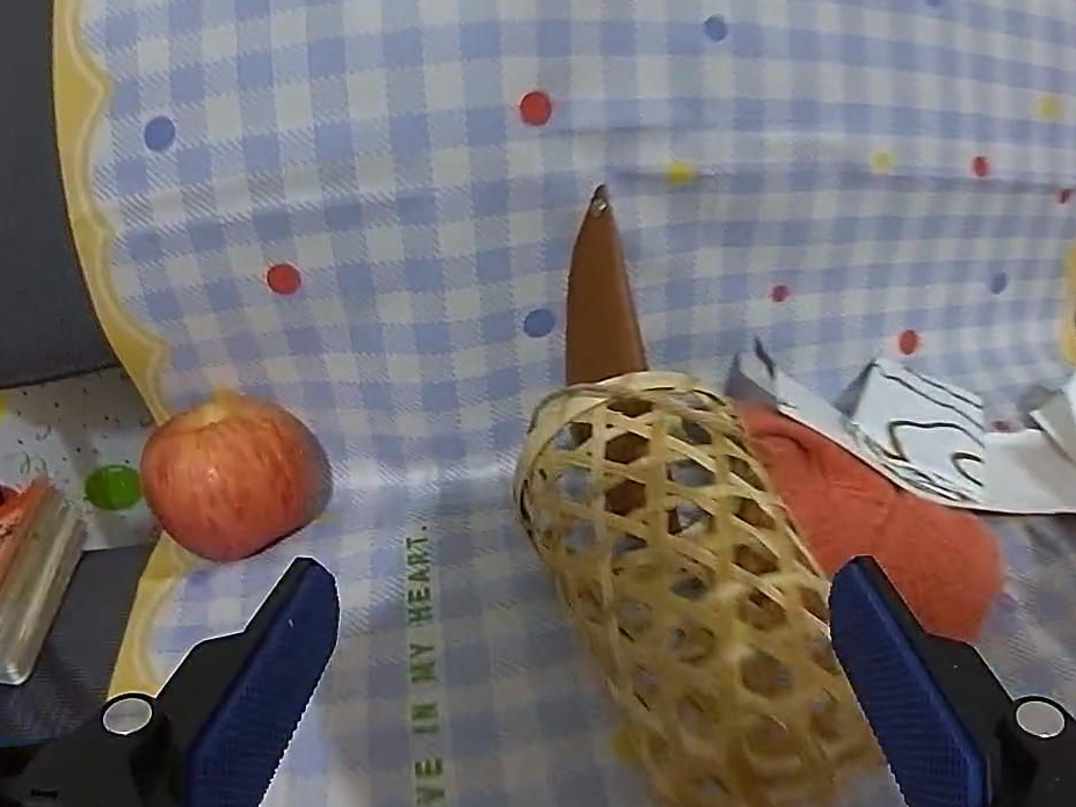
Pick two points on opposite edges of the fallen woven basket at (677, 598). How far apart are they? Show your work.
Actual size ≈ 6.9 cm
Edges: (580, 636), (803, 541)
Size in pixels = √((803 - 580)² + (636 - 541)²) = 242 px
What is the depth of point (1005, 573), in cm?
26.1
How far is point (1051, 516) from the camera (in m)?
0.29
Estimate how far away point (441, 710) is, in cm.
22.6
